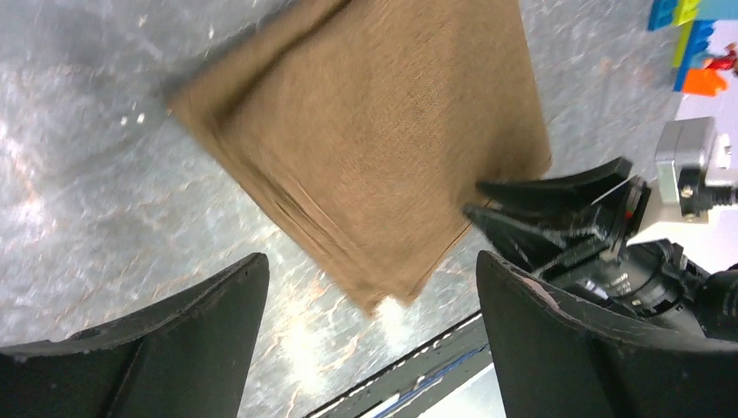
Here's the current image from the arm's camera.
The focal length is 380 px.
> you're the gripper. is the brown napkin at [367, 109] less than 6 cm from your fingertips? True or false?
false
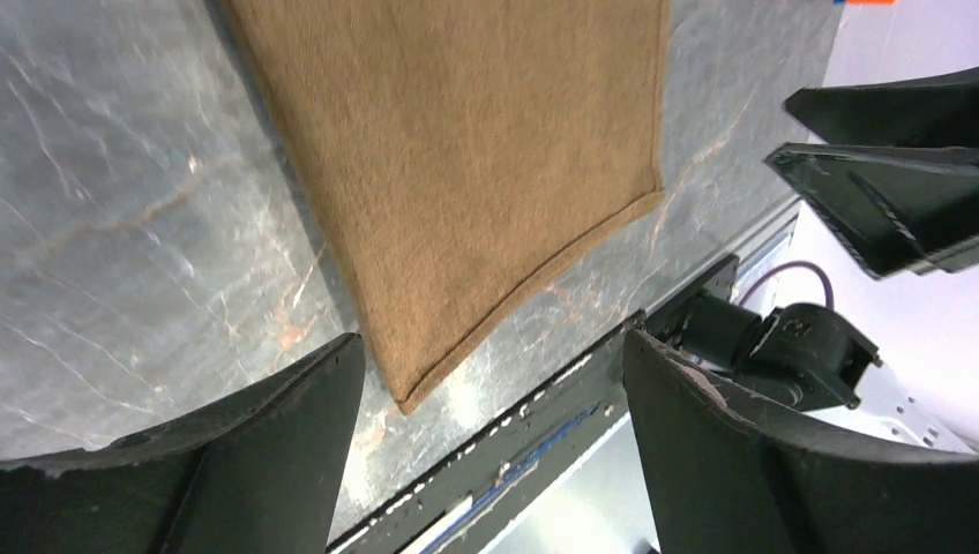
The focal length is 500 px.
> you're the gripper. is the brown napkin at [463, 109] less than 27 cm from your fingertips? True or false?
true
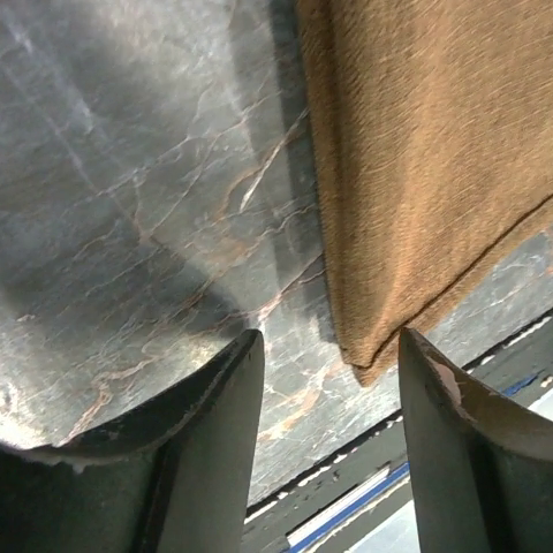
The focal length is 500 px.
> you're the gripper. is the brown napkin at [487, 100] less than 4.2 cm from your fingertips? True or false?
false
